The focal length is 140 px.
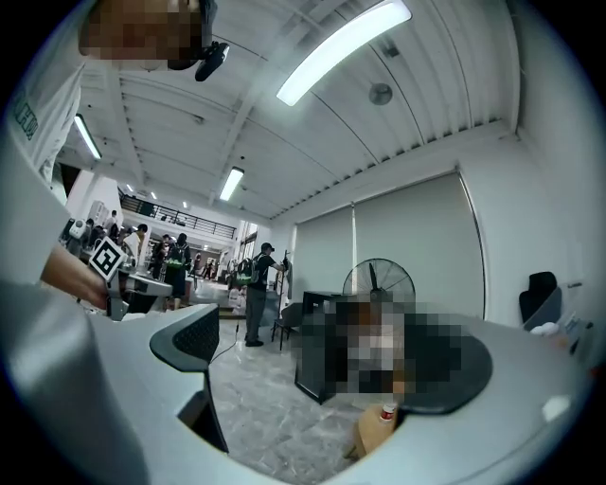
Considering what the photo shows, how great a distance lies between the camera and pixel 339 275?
2354mm

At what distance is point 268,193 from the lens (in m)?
3.04

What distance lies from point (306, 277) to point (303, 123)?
2.68m

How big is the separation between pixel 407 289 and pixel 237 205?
400.9 centimetres

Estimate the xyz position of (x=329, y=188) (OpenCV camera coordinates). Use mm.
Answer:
(451, -946, 2654)

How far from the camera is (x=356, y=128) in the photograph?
1.40m

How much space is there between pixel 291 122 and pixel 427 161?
1766 millimetres

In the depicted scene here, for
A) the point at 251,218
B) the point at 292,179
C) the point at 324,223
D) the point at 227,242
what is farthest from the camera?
the point at 227,242

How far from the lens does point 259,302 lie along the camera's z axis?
2073mm

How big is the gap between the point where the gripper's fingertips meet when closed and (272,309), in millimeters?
3308

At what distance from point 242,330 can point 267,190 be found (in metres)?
2.87

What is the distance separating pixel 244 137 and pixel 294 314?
2591mm

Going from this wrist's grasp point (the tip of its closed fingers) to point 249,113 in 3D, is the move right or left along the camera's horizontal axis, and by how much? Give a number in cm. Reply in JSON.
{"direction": "left", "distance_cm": 64.0}

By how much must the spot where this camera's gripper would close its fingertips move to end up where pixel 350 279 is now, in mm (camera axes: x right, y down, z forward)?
(518, 420, 1435)

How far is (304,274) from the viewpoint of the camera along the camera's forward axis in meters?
3.04

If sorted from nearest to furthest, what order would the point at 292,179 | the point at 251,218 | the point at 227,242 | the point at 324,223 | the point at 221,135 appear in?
1. the point at 221,135
2. the point at 292,179
3. the point at 324,223
4. the point at 251,218
5. the point at 227,242

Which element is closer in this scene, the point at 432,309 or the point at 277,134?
the point at 432,309

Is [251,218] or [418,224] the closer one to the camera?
[418,224]

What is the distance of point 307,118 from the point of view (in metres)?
1.36

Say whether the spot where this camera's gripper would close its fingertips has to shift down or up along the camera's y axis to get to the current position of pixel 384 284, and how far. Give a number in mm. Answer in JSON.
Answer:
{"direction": "down", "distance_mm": 408}

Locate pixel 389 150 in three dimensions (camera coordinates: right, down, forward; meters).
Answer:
(1.149, -1.203, 1.612)

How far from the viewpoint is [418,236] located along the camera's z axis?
152.1 cm

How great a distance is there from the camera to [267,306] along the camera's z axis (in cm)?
291.2

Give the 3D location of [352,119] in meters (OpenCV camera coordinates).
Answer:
(0.532, -1.337, 1.304)

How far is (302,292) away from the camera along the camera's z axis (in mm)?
2957

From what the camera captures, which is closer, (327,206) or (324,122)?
(324,122)

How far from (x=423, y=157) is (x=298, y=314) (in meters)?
2.73
